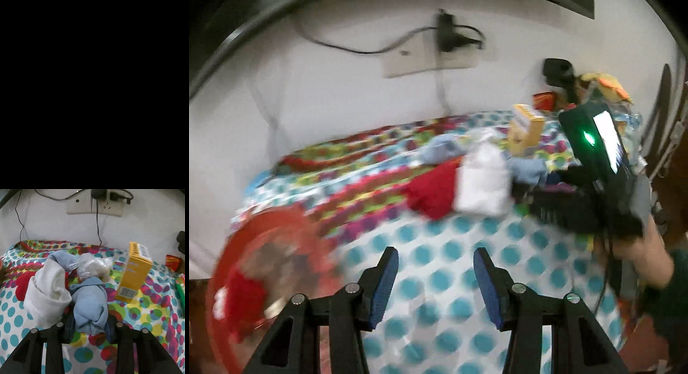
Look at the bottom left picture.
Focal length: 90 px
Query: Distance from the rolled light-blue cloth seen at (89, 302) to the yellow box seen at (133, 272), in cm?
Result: 6.2 centimeters.
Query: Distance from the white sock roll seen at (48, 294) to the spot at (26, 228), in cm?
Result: 41.8 centimeters.
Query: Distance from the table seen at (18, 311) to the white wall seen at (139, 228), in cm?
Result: 36.4 centimeters.
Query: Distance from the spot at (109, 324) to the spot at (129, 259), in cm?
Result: 7.0 centimeters.
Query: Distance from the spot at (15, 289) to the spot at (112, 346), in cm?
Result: 23.6 centimeters.
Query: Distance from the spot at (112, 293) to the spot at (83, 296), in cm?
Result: 7.5 centimeters.
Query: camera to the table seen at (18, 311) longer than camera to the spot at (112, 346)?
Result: Yep.
